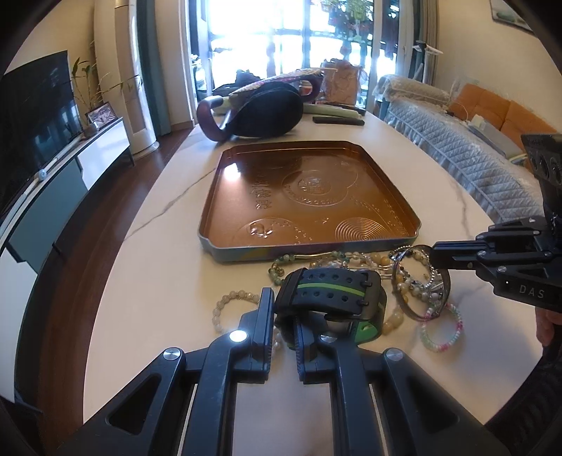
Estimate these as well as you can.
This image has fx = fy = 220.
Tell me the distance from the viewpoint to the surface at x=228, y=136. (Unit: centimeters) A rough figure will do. 42 centimeters
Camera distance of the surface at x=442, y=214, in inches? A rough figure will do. 10 inches
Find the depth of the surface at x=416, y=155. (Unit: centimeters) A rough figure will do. 41 centimeters
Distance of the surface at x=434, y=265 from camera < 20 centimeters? Yep
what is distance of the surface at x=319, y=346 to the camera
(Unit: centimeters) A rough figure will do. 7 centimeters
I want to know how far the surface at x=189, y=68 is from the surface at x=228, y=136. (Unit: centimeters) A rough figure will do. 188 centimeters
